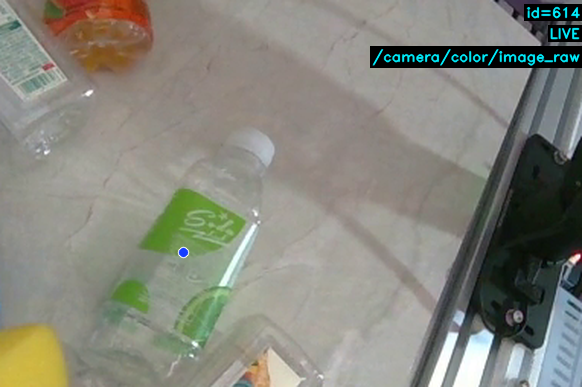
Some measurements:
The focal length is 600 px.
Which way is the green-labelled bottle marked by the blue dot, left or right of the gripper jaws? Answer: left
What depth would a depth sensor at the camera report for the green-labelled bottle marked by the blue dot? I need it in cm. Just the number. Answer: 31.8
